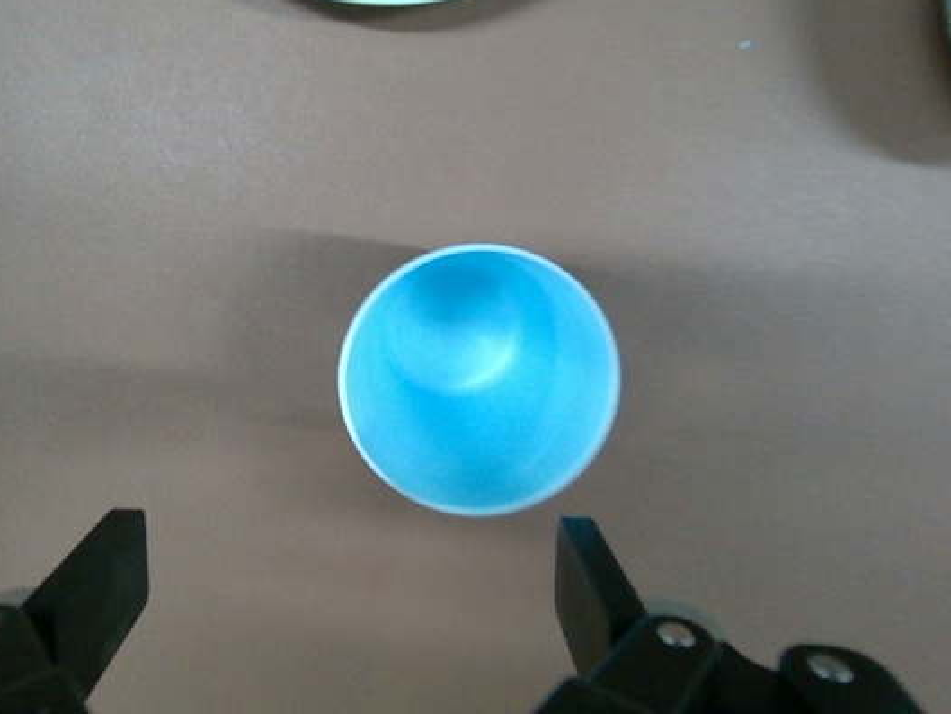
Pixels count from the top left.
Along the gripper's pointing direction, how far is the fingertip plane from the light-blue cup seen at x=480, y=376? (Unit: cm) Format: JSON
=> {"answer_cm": 10.7}
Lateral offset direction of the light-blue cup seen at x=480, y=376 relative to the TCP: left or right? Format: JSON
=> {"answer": "right"}
